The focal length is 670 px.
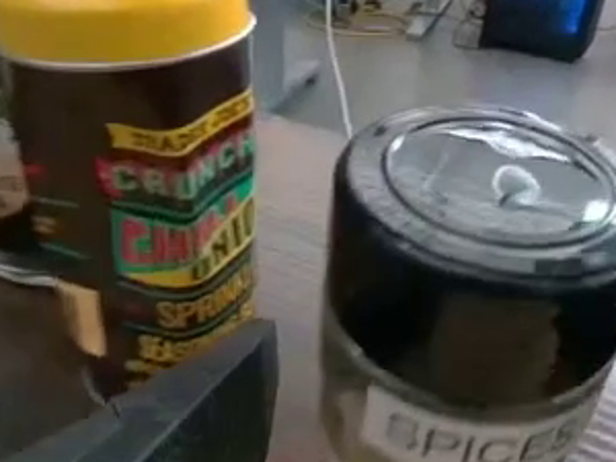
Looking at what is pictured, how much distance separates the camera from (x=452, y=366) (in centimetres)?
8.2

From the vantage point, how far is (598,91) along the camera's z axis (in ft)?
8.47

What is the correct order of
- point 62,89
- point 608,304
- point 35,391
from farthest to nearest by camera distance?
point 35,391 → point 62,89 → point 608,304

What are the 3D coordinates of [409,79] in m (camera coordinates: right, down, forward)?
(0.409, -0.602, 2.611)

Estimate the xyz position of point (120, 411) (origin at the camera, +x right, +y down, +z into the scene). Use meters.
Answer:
(-0.020, 0.020, 0.075)

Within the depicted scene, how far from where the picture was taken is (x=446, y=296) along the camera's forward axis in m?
0.08

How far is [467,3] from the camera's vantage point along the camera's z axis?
10.703 feet

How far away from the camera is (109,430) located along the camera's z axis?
7.1cm

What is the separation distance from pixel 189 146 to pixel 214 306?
0.152 feet

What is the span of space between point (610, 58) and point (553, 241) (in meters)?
3.21

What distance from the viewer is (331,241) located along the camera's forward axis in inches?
3.69

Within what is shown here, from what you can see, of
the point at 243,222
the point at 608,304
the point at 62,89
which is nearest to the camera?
the point at 608,304

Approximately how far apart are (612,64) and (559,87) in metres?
0.45

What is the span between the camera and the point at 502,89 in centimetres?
255.9

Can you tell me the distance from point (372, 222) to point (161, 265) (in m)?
0.09

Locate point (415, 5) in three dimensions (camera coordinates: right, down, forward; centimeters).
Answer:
(54.0, -111.9, 325.4)

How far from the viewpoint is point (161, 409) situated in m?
0.07

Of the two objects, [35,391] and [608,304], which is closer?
[608,304]

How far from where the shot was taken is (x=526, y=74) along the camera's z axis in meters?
2.68

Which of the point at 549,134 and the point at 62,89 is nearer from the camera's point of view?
the point at 549,134

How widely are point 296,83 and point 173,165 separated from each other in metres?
2.35

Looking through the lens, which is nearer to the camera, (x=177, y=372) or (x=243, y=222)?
(x=177, y=372)

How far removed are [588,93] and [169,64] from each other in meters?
2.76
